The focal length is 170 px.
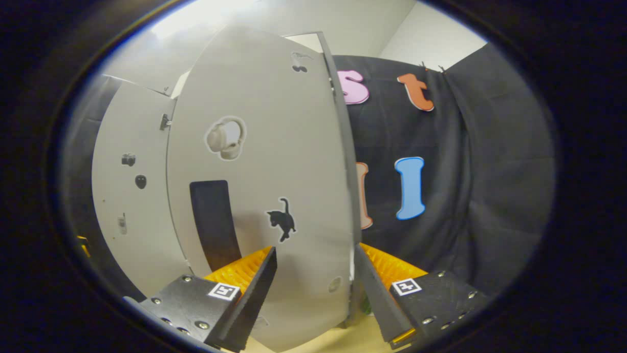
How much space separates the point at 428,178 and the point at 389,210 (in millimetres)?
256

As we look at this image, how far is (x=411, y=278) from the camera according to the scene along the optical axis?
6.5cm

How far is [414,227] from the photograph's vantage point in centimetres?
61.7

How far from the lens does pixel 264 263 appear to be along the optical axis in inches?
4.27

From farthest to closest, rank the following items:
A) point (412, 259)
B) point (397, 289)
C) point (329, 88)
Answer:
point (412, 259) → point (329, 88) → point (397, 289)

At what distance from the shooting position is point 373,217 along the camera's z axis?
633mm

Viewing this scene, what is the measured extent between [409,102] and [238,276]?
2.974ft

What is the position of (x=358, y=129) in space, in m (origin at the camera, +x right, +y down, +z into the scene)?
(0.185, -0.220, 0.639)

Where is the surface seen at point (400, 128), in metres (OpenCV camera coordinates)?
(0.386, -0.245, 0.631)

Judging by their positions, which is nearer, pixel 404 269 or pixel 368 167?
pixel 404 269

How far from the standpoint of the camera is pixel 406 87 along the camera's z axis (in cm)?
63.8

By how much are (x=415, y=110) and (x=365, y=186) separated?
0.510m

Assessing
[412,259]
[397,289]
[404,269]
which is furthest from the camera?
[412,259]

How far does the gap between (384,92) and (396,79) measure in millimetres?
164

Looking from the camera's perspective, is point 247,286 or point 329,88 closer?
point 247,286

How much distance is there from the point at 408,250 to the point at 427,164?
47.3cm

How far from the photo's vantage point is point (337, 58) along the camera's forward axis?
66.6 centimetres

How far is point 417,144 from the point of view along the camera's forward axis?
2.046ft

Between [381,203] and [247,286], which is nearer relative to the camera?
[247,286]

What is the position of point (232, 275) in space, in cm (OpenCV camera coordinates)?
(-5.5, 7.5, 8.1)

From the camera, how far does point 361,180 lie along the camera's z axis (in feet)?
2.089

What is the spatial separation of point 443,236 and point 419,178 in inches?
15.69

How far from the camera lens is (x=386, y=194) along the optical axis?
24.81 inches
